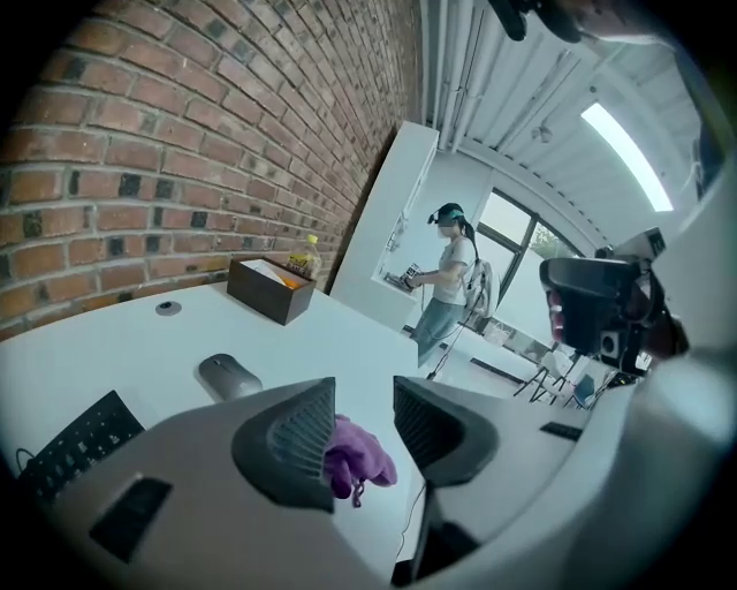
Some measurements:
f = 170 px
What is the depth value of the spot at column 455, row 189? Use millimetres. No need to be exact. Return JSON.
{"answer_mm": 1978}
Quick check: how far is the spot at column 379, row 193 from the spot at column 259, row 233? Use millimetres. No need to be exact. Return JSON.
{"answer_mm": 863}
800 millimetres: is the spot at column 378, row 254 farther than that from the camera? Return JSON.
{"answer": true}
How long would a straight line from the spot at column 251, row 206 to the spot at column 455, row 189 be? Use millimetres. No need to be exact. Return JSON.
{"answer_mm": 2445}
